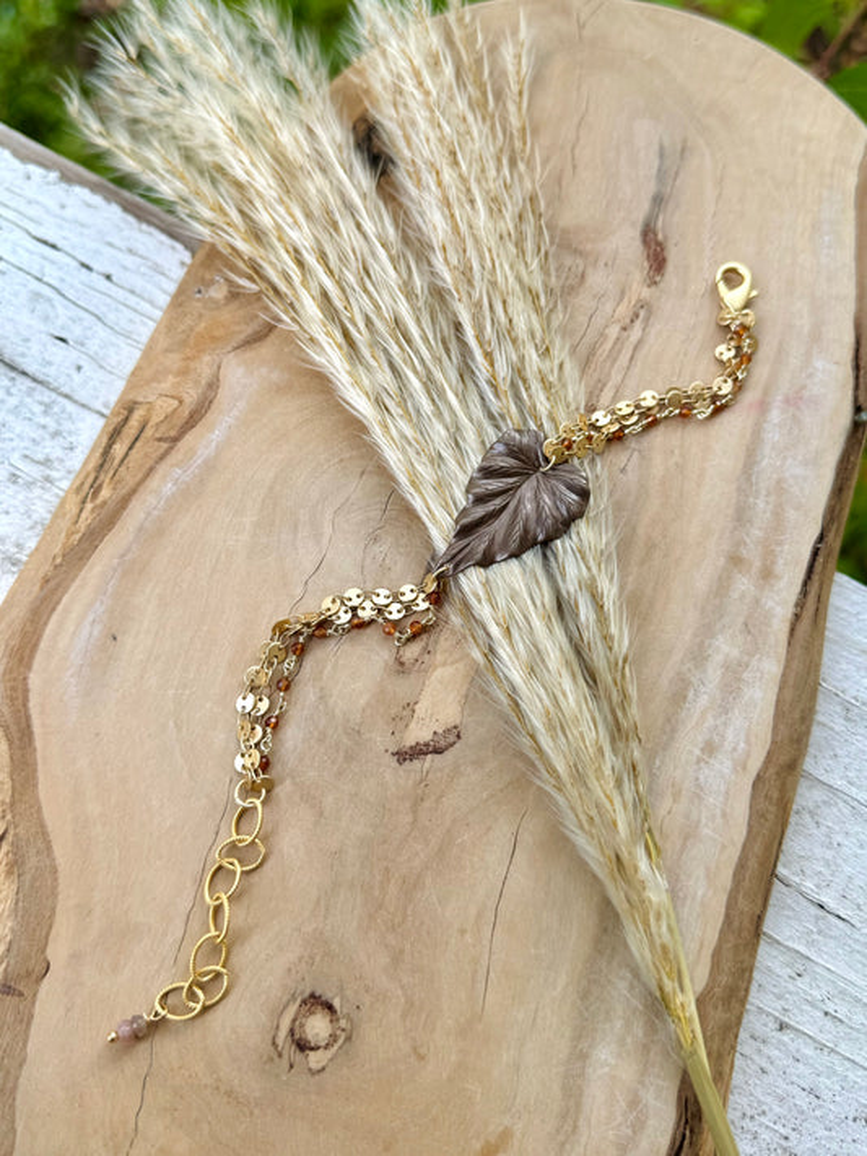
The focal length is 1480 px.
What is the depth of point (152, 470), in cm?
29.8
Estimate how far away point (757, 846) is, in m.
0.28
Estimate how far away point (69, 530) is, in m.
0.29
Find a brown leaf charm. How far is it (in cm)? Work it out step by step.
Location: (514, 503)
Opposite edges: (435, 568), (573, 462)
Apparent size = √((573 - 435)² + (568 - 462)²) = 174 px
Actual size ≈ 3.3 cm
Depth = focal length · actual size / apparent size = 1480 · 3.3 / 174 = 28.1 cm
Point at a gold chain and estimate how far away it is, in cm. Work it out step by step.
Location: (396, 626)
Opposite edges: (109, 1036), (740, 269)
Apparent size = √((740 - 109)² + (1036 - 269)²) = 993 px
Actual size ≈ 19.1 cm
Depth = focal length · actual size / apparent size = 1480 · 19.1 / 993 = 28.5 cm
